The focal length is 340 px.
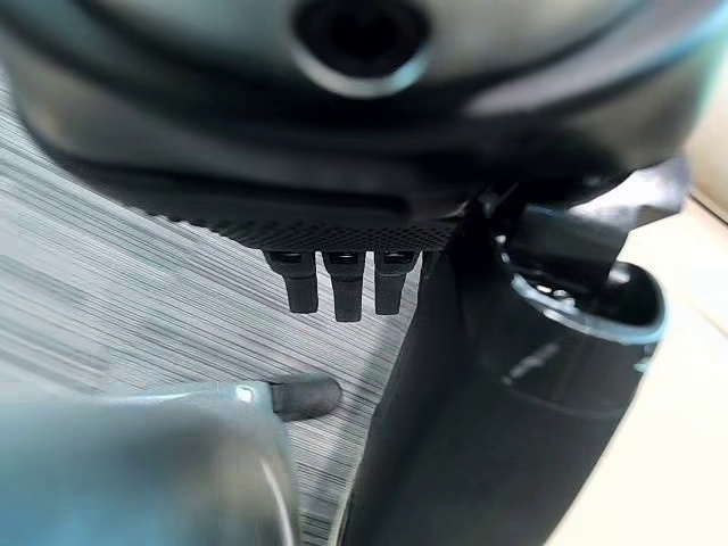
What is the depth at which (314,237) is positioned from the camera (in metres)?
0.08

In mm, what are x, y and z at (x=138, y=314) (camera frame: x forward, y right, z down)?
(518, -362, 42)

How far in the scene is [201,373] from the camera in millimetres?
526

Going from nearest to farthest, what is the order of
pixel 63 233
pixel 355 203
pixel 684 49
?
pixel 684 49 → pixel 355 203 → pixel 63 233

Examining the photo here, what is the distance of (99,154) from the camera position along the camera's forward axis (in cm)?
5.3

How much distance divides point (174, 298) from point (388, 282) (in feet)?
1.68

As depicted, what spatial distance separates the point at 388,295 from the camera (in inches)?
5.74

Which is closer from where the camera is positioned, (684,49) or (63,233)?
(684,49)

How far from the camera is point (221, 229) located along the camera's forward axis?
7.3 cm

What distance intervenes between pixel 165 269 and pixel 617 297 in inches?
23.78

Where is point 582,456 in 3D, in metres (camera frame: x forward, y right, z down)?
(0.064, 0.037, 0.031)

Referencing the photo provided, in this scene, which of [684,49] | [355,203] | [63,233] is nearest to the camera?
[684,49]

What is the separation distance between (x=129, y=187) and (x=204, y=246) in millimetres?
551

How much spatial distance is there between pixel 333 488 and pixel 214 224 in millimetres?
593

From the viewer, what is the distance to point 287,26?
0.04 metres

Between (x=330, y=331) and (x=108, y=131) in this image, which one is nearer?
(x=108, y=131)

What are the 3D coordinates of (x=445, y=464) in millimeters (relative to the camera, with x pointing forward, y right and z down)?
(71, 13, 36)

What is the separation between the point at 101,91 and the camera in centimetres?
4.6

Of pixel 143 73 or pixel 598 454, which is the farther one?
pixel 598 454

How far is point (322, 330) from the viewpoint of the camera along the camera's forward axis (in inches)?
23.05

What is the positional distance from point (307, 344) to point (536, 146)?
0.56 metres

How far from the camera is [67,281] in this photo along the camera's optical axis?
0.50m

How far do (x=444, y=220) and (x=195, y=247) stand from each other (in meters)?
0.57
